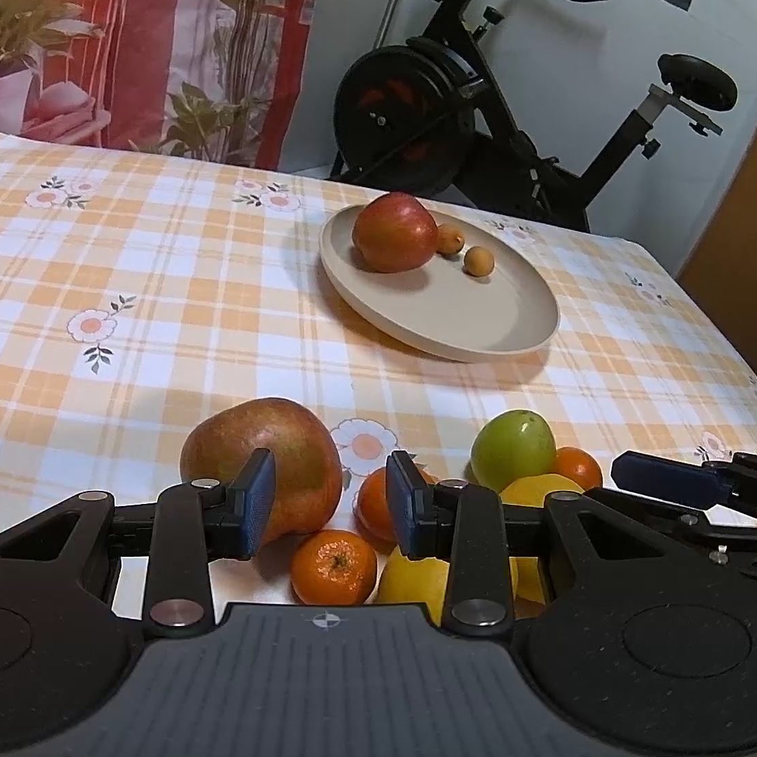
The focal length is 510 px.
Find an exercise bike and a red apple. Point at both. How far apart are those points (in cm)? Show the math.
Exercise bike: pixel (483, 103), depth ≈ 122.2 cm
Red apple: pixel (393, 233), depth ≈ 36.5 cm
Difference in the image plane ≈ 66.7 cm
Depth difference = 122.2 - 36.5 = 85.7 cm
Straight-line distance = sqrt(difference in the image plane^2 + depth difference^2) = sqrt(66.7^2 + 85.7^2) = 108.6 cm
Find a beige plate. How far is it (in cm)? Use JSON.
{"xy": [502, 315], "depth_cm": 39.7}
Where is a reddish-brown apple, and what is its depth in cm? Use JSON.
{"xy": [300, 455], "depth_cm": 19.3}
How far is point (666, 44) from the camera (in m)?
1.01
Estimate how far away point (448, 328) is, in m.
0.36
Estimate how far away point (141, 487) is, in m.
0.22
